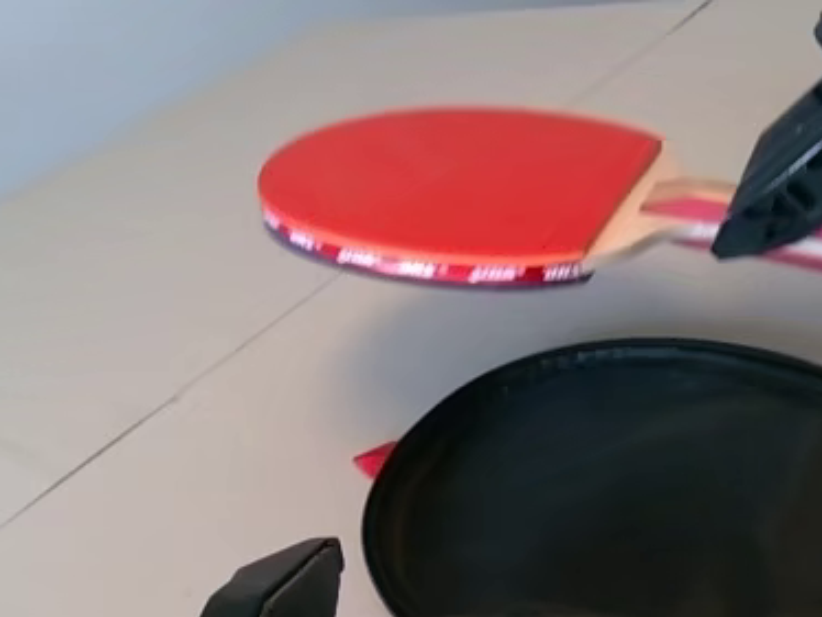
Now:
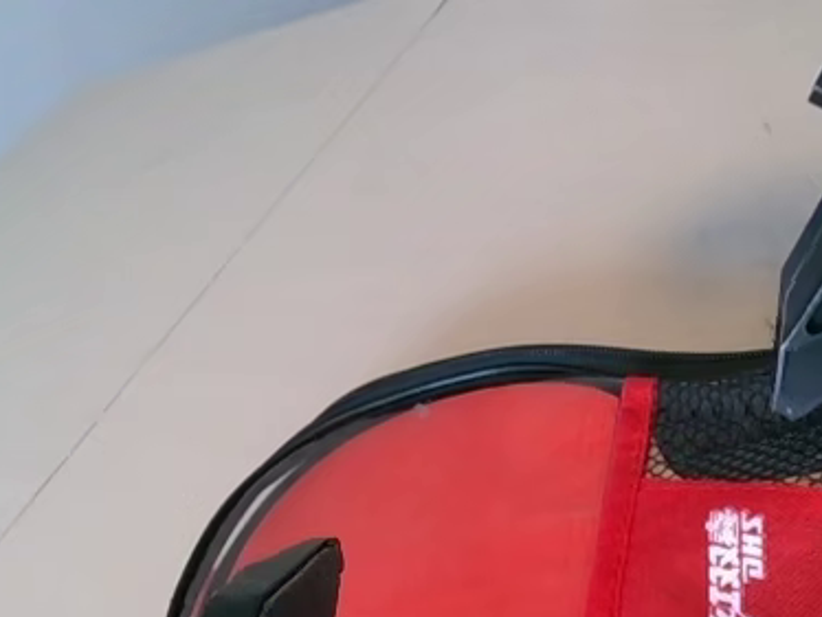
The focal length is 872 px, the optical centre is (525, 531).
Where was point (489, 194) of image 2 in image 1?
hidden
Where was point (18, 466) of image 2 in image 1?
[209, 335]
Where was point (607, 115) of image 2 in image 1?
out of view
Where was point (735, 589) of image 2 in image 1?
out of view
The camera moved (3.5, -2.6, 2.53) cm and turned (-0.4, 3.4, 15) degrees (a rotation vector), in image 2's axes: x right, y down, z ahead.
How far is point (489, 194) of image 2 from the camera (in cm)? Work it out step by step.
Same point in image 1: hidden, so can't triangulate
Depth by eye: about 45.5 cm
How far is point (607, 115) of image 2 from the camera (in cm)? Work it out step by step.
Same point in image 1: out of view, so can't triangulate
Depth by eye: about 46.4 cm
